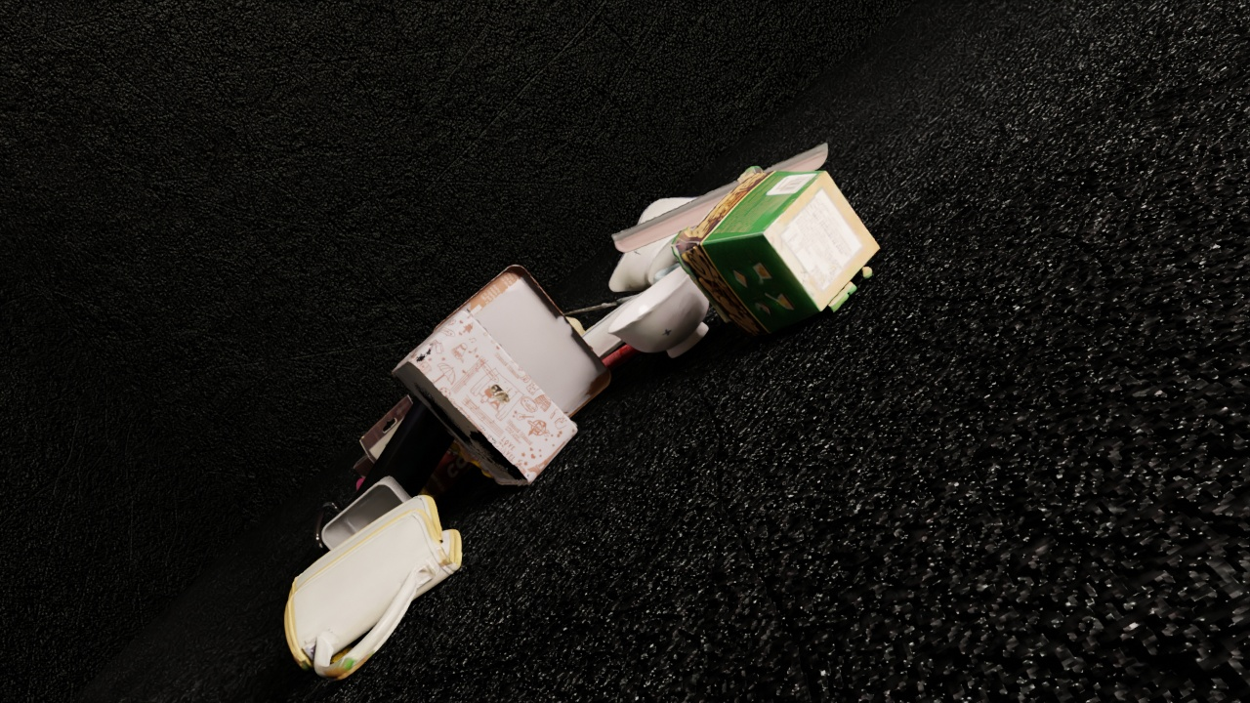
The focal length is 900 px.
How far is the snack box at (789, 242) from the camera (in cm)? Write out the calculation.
Edge pixels: (712, 306), (845, 198)
Real size parallel to the image plane ≈ 13.8 cm
Size in pixels = sqrt((845 - 712)^2 + (306 - 198)^2) = 171 px
Distance = focal length * real size / size in pixels = 900 * 13.8 / 171 = 72.6 cm
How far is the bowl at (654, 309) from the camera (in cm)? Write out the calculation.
Edge pixels: (611, 334), (689, 276)
Real size parallel to the image plane ≈ 10.0 cm
Size in pixels = sqrt((689 - 611)^2 + (334 - 276)^2) = 97 px
Distance = focal length * real size / size in pixels = 900 * 10.0 / 97 = 92.8 cm
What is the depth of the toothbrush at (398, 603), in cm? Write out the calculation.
Edge pixels: (318, 668), (455, 531)
Real size parallel to the image plane ≈ 18.9 cm
Size in pixels = sqrt((455 - 318)^2 + (668 - 531)^2) = 194 px
Distance = focal length * real size / size in pixels = 900 * 18.9 / 194 = 87.7 cm
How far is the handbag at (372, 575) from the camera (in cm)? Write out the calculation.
Edge pixels: (297, 663), (458, 532)
Real size parallel to the image plane ≈ 18.7 cm
Size in pixels = sqrt((458 - 297)^2 + (663 - 532)^2) = 208 px
Distance = focal length * real size / size in pixels = 900 * 18.7 / 208 = 80.9 cm
